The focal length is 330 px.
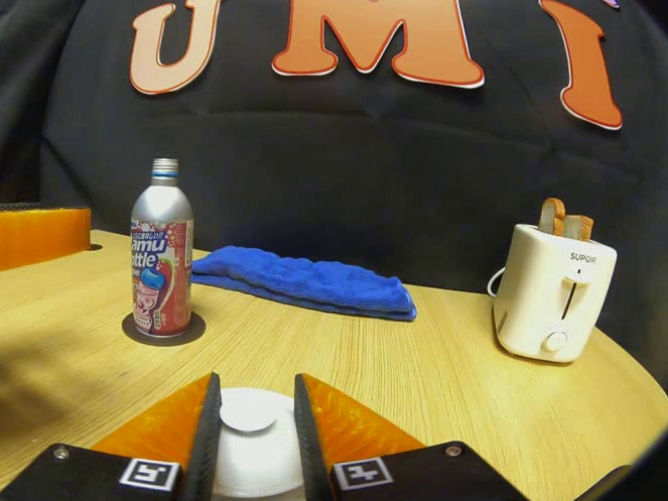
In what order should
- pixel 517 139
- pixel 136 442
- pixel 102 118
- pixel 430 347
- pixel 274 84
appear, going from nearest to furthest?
pixel 136 442
pixel 430 347
pixel 517 139
pixel 274 84
pixel 102 118

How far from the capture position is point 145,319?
27.5cm

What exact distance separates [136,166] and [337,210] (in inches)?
18.16

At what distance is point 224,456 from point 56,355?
9.83 inches

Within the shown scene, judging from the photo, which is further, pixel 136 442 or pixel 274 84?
pixel 274 84

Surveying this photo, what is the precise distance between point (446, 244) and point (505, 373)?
281 mm

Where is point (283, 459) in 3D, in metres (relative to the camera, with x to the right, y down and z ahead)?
(-0.012, 0.088, 0.095)

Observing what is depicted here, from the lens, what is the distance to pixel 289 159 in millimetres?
544

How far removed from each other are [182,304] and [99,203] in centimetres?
58.9

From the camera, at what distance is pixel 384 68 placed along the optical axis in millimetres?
458

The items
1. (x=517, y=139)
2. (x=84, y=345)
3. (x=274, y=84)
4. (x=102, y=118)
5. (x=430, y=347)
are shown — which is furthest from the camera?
(x=102, y=118)

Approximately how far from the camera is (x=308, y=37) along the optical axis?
0.47 m

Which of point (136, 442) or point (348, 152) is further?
point (348, 152)

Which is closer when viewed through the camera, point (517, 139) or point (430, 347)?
point (430, 347)

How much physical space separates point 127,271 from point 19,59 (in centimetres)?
85.9

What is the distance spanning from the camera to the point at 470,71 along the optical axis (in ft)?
1.36

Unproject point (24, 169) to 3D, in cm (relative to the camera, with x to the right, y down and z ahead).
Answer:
(-85.9, -26.5, 56.6)

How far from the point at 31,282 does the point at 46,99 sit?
762 millimetres

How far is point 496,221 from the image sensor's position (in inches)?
19.55

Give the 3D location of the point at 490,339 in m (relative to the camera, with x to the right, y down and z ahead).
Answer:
(0.222, 0.135, 0.393)

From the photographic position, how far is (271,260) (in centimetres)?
53.1

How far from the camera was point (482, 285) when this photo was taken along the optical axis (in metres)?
0.55

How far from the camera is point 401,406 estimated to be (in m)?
0.25
